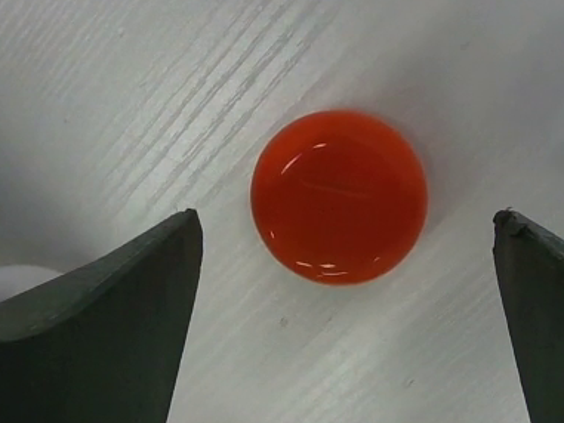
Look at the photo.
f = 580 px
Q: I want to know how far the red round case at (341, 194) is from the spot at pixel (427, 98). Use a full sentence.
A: In the real scene, the red round case at (341, 194) and the spot at pixel (427, 98) are separated by 3.8 cm, point to point.
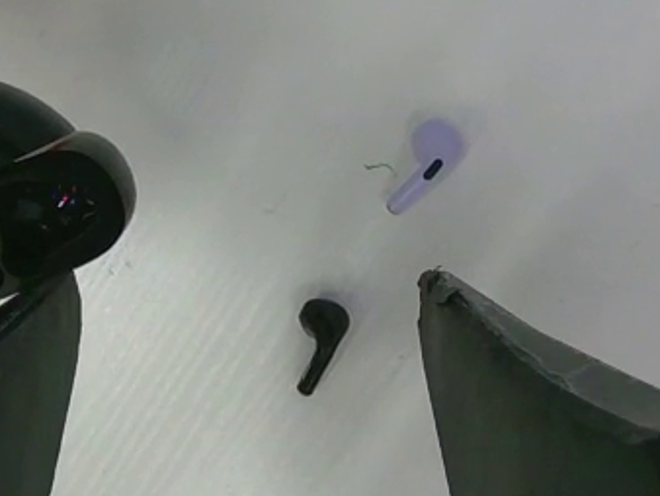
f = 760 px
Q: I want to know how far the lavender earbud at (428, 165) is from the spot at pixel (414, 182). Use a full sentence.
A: In the real scene, the lavender earbud at (428, 165) and the spot at pixel (414, 182) are separated by 0.7 cm, point to point.
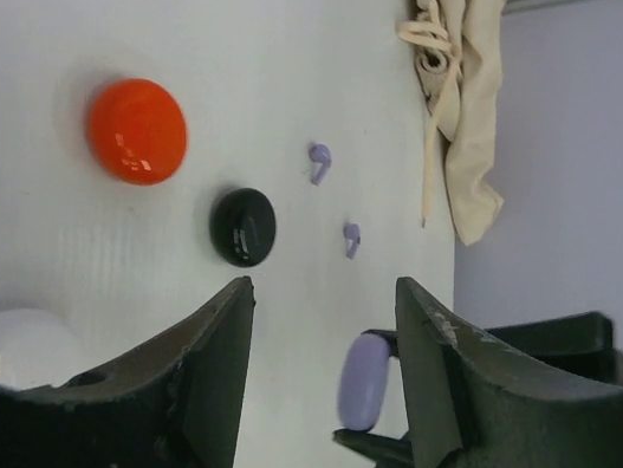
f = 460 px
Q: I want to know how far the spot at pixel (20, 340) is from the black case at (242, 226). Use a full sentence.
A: In the real scene, the spot at pixel (20, 340) and the black case at (242, 226) are separated by 12.9 cm, point to point.
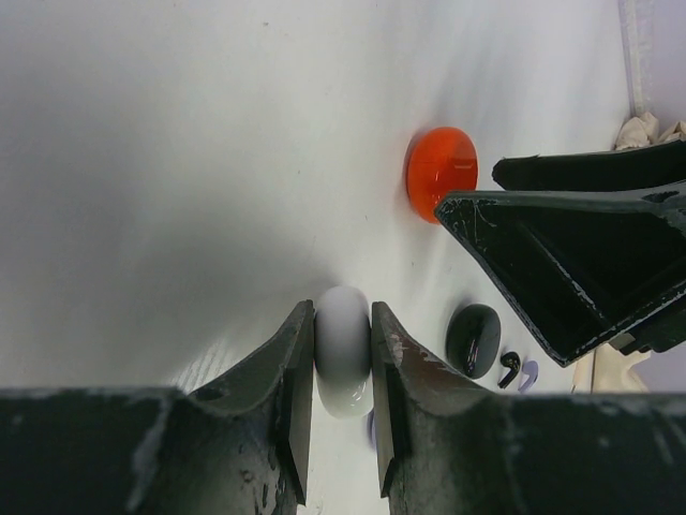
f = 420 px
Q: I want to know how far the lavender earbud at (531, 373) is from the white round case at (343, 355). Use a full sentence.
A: In the real scene, the lavender earbud at (531, 373) and the white round case at (343, 355) are separated by 31.5 cm, point to point.
